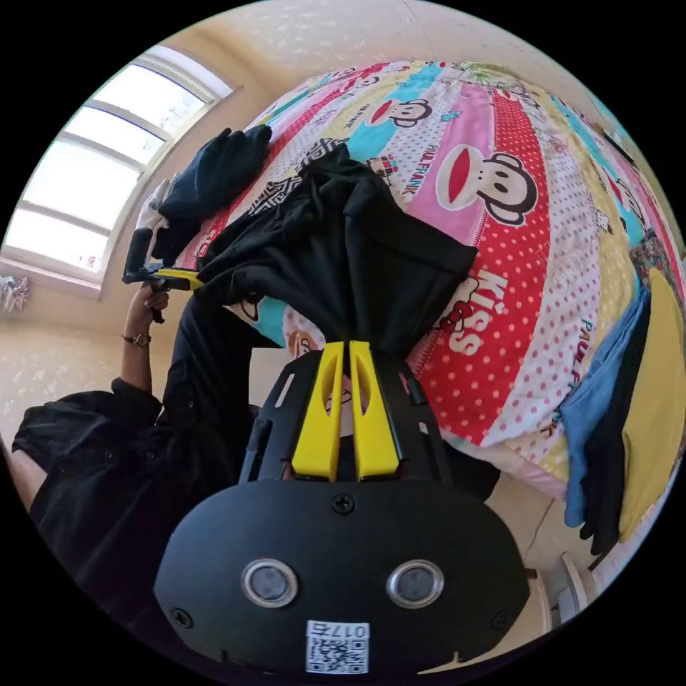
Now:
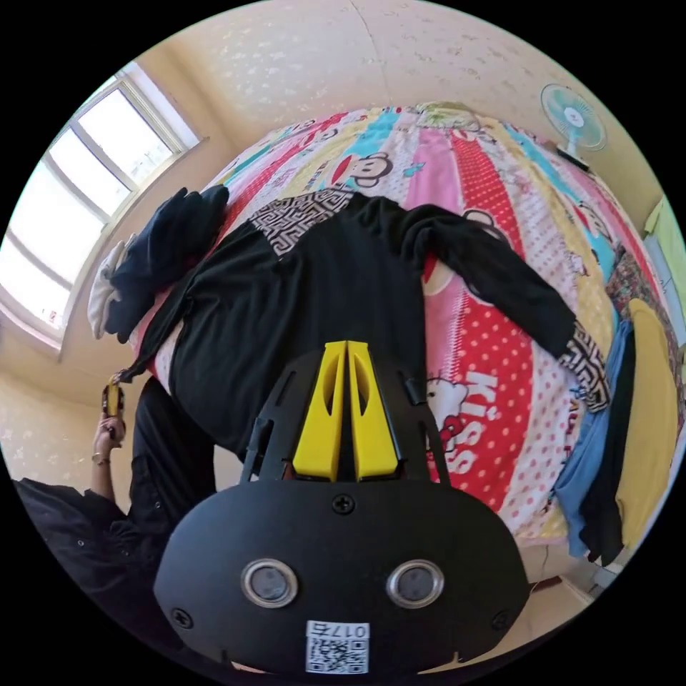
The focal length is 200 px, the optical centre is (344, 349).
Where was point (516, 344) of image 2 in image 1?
[531, 260]
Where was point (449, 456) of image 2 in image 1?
[457, 336]
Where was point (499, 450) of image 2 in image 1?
[504, 343]
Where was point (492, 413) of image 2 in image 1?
[500, 308]
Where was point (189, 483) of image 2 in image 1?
[225, 380]
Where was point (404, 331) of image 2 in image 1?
[426, 232]
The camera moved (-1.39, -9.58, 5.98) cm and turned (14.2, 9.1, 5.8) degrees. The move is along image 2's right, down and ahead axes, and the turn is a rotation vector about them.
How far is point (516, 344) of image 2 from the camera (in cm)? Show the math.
Same point in image 1: (531, 260)
Lens distortion: too large to triangulate
Depth by eye ≈ 22.8 cm
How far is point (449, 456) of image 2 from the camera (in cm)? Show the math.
Same point in image 1: (457, 336)
Lens distortion: too large to triangulate
Depth by eye ≈ 20.1 cm
